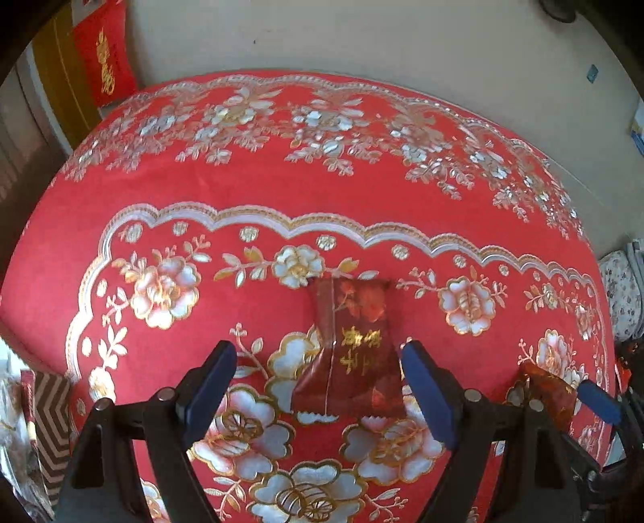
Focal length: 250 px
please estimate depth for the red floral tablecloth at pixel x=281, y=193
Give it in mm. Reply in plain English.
Measured from the camera, the red floral tablecloth at pixel x=281, y=193 is 171 mm away.

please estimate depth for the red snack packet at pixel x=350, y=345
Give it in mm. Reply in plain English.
Measured from the camera, the red snack packet at pixel x=350, y=345 is 111 mm away.

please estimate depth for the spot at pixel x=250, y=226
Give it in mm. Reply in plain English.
Measured from the camera, the spot at pixel x=250, y=226 is 157 mm away.

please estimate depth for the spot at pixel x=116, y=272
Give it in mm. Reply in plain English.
Measured from the camera, the spot at pixel x=116, y=272 is 133 mm away.

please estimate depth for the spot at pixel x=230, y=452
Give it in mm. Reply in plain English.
Measured from the camera, the spot at pixel x=230, y=452 is 100 mm away.

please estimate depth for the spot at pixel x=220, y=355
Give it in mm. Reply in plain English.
Measured from the camera, the spot at pixel x=220, y=355 is 96 mm away.

